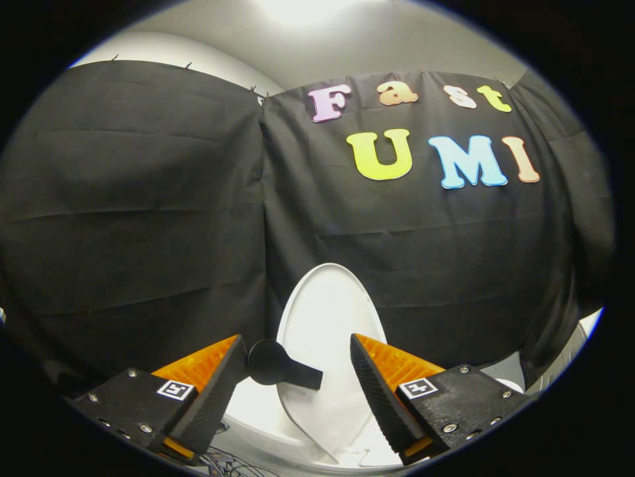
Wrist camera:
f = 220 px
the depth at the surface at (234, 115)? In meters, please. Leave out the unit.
0.937

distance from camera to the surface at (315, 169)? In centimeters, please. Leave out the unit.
102.9

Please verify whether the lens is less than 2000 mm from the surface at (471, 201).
yes

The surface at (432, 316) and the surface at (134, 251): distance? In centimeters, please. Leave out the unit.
124.3

